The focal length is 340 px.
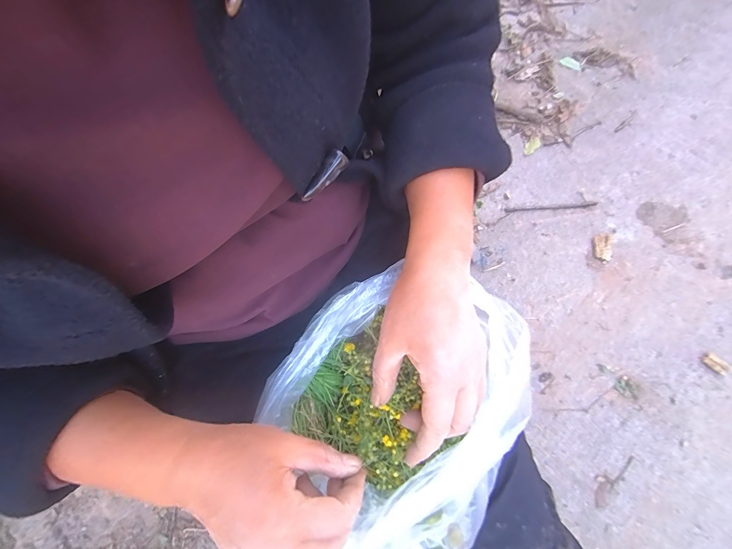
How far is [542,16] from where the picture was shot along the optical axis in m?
1.04

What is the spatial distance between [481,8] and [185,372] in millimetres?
386

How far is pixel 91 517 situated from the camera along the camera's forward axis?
0.57m

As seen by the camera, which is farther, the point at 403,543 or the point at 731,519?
the point at 731,519

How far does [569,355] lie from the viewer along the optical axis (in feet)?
2.11

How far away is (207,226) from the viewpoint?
18.9cm

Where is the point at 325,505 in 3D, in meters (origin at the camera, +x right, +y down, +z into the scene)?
(-0.026, 0.149, 0.219)

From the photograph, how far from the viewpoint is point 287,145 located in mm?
168

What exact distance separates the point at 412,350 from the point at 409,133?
16.4 cm

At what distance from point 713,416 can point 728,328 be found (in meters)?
0.18

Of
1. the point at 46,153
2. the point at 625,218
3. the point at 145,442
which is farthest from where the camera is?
the point at 625,218

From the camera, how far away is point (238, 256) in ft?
0.81

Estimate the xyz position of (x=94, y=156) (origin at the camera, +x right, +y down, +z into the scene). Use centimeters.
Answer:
(-11.8, -5.1, 14.7)

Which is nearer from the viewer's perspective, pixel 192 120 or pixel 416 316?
pixel 192 120

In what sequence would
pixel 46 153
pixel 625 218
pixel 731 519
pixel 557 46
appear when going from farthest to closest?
pixel 557 46, pixel 625 218, pixel 731 519, pixel 46 153

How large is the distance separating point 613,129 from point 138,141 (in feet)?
3.48

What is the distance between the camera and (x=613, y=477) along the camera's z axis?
55.5 centimetres

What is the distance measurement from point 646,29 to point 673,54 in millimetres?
129

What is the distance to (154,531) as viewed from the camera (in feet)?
1.83

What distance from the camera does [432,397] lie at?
0.23m

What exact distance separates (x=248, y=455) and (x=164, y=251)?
0.14 m

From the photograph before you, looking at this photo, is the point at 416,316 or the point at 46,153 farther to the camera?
the point at 416,316

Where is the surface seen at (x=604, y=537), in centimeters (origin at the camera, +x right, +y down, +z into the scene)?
(36.7, 40.6, 52.3)
